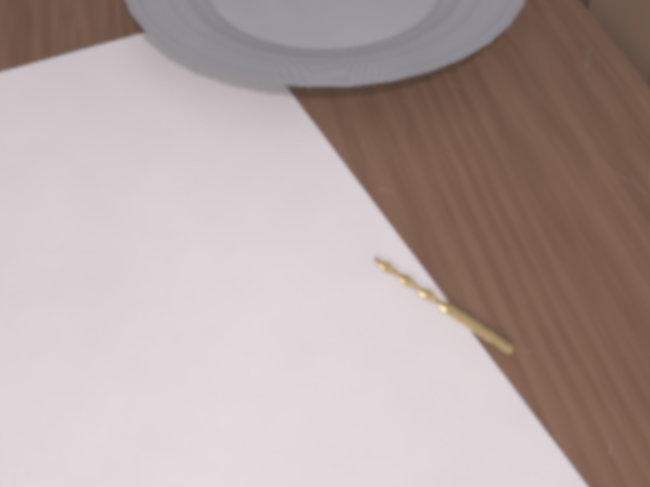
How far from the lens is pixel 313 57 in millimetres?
481

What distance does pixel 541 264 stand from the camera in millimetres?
402

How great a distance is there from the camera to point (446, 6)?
517 mm

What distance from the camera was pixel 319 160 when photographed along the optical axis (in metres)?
0.442
